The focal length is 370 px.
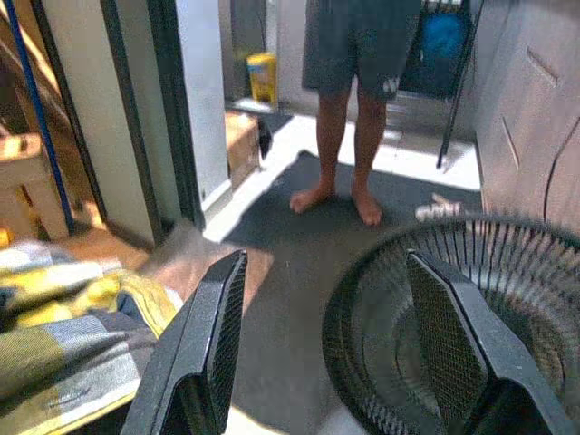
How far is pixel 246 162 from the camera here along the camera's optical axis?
4.480 feet

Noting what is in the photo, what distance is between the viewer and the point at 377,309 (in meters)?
0.408

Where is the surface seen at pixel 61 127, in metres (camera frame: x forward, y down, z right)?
(1.048, -0.251, -0.663)

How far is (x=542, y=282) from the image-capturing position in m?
0.357

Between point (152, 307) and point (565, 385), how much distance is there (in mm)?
398

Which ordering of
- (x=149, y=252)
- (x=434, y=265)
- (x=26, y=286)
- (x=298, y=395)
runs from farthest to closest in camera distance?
1. (x=149, y=252)
2. (x=298, y=395)
3. (x=26, y=286)
4. (x=434, y=265)

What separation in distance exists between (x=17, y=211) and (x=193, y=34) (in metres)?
0.675

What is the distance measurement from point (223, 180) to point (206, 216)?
0.141m

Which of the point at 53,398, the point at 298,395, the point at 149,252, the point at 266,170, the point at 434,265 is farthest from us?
the point at 266,170

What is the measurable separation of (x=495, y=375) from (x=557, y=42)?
122.2 centimetres

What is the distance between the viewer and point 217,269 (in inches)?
3.71

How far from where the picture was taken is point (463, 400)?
0.248ft

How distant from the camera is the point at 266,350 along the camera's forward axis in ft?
2.822

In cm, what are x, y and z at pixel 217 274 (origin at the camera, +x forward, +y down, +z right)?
(9.1, 1.5, -1.8)

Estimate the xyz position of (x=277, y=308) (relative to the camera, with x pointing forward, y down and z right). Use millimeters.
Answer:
(944, 241, -36)

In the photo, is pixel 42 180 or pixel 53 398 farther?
pixel 42 180

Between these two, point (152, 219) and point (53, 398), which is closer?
point (53, 398)

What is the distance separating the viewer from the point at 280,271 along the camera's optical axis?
3.413 ft

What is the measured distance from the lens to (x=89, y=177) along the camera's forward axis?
1.016m

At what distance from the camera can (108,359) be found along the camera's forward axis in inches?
9.25

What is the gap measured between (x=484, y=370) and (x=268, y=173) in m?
1.390

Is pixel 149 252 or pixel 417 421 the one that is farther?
pixel 149 252

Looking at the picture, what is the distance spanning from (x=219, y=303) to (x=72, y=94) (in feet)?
3.418
